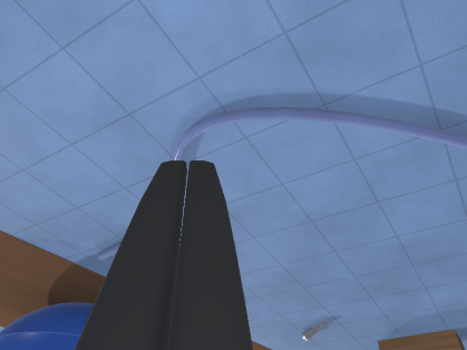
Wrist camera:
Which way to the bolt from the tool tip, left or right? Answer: Right, no doubt.
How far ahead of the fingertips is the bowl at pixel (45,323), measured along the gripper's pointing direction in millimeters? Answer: About 60 mm, forward only.
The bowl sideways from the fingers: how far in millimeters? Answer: Close to 136 mm left.
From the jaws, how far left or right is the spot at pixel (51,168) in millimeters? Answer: Should be 92 mm left.
